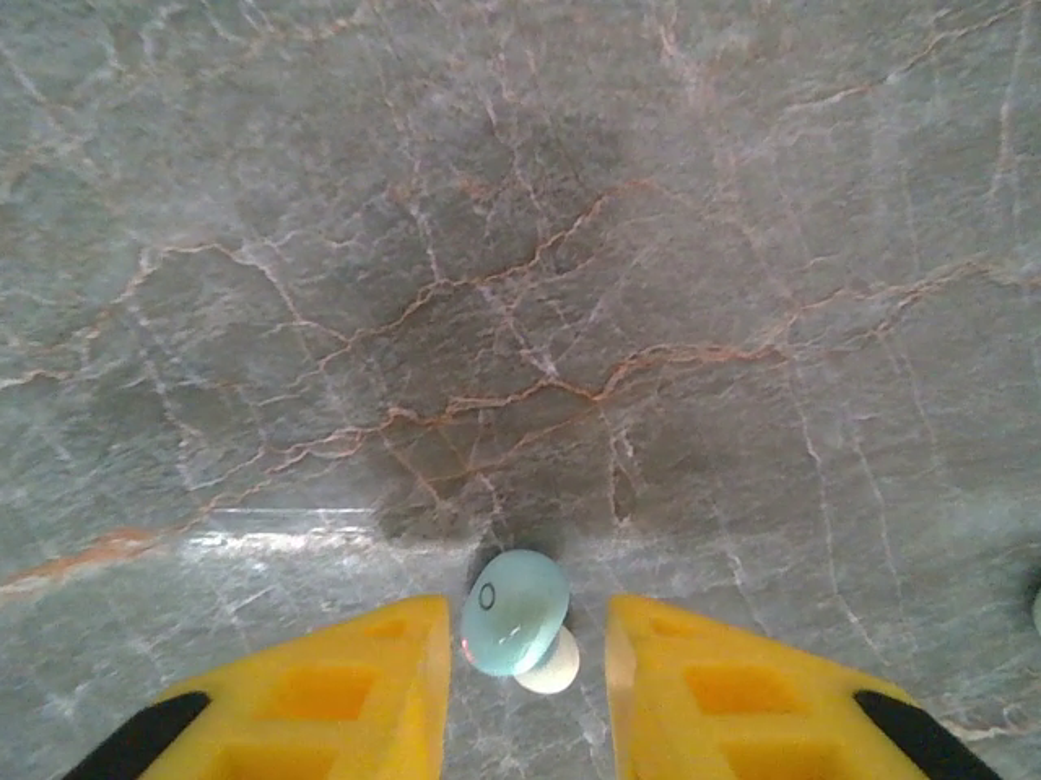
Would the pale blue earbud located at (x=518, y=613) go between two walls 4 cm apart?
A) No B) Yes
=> B) Yes
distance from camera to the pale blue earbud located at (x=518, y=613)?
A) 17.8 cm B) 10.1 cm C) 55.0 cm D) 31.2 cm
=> B) 10.1 cm
